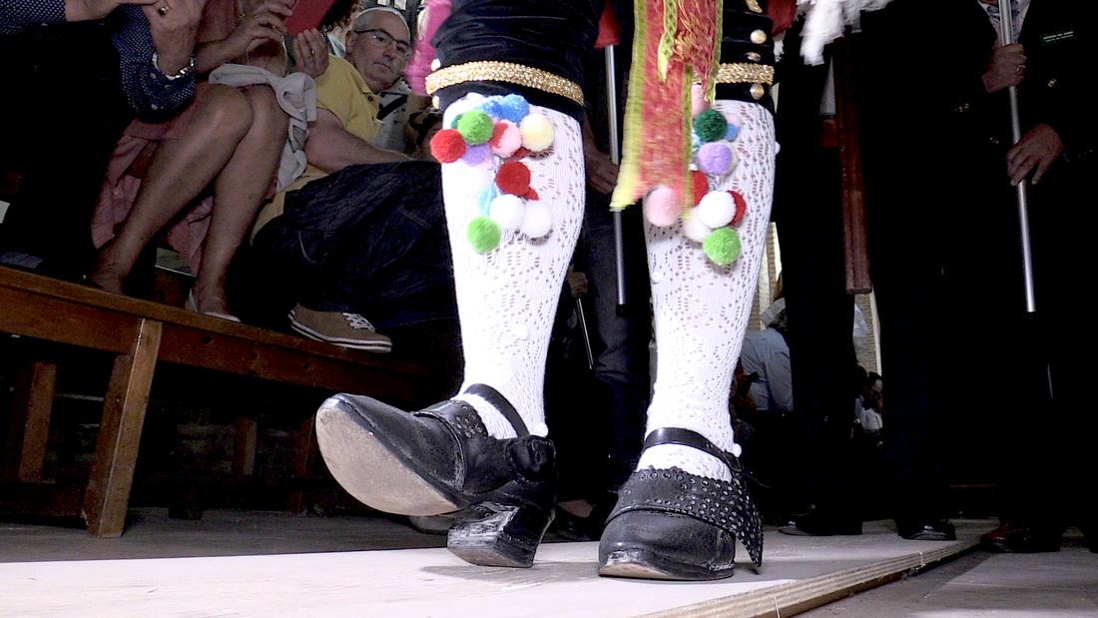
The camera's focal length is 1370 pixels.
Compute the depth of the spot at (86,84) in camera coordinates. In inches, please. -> 102.5 in
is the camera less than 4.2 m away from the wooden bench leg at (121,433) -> yes
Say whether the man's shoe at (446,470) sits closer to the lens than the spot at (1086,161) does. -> yes
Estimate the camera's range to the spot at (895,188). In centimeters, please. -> 293.4 cm
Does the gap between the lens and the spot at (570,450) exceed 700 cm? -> no
